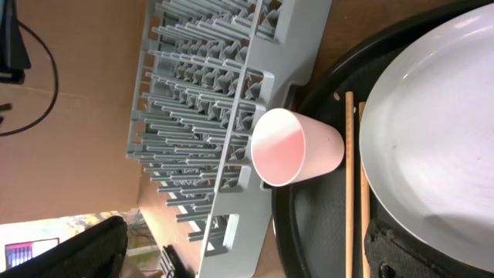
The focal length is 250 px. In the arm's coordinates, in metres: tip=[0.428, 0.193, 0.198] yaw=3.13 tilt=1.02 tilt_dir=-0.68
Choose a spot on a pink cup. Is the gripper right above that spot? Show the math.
Pink cup: at (297, 146)
Spot straight below the gripper: (426, 197)
Error right in the picture ≈ -0.114 m
Error up in the picture ≈ 0.051 m
Picture right, in the arm's axes = (cos(yaw), sin(yaw)) = (cos(3.13), sin(3.13)) = (-1.000, 0.012)
Picture up, in the arm's axes = (-sin(yaw), cos(yaw)) = (-0.012, -1.000)
Move = error right × picture right + error up × picture up = -0.114 × (-1.000, 0.012) + 0.051 × (-0.012, -1.000) = (0.113, -0.052) m
New position = tip + move = (0.428, 0.193) + (0.113, -0.052) = (0.541, 0.141) m
Distance to move = √(0.113² + (-0.052)²) = 0.124 m
Lined up (within 0.02 m)? 0.124 ≥ 0.02, so no
